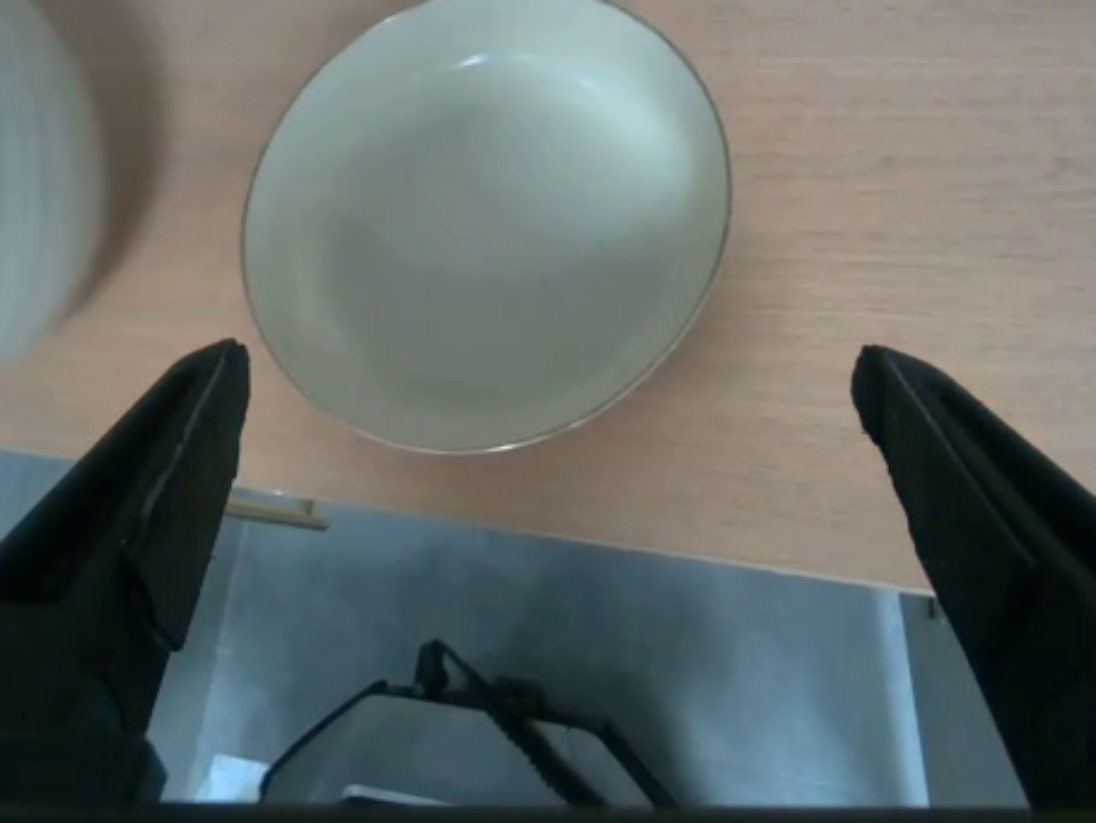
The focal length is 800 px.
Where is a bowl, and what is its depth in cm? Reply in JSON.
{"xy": [484, 235], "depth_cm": 25.7}
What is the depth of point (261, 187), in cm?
25.0
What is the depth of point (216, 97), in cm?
29.5
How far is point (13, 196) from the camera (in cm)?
21.6
